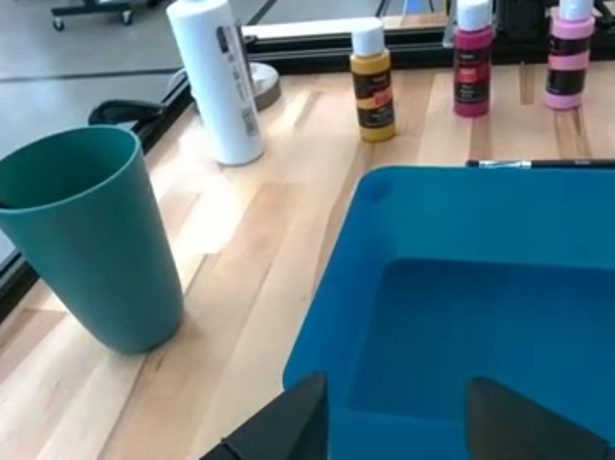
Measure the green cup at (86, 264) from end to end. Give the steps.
Physical size ~ 13.2 cm
Edge pixels: (49, 136), (111, 349)
Size in the image = sqrt((111 - 49)**2 + (349 - 136)**2) = 222 px
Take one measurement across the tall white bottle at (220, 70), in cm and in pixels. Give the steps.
Physical size ~ 4.9 cm
Edge pixels: (189, 80), (245, 63)
Size in the image = sqrt((245 - 189)**2 + (80 - 63)**2) = 59 px
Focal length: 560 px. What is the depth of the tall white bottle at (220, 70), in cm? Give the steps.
Distance from the camera = focal length * physical size / size in the image = 560 * 4.9 / 59 = 46.5 cm
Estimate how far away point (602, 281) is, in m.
0.35
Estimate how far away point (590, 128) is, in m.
0.48
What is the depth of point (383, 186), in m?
0.35
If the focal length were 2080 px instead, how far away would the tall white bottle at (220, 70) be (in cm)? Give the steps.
Distance from the camera = focal length * physical size / size in the image = 2080 * 4.9 / 59 = 172.7 cm
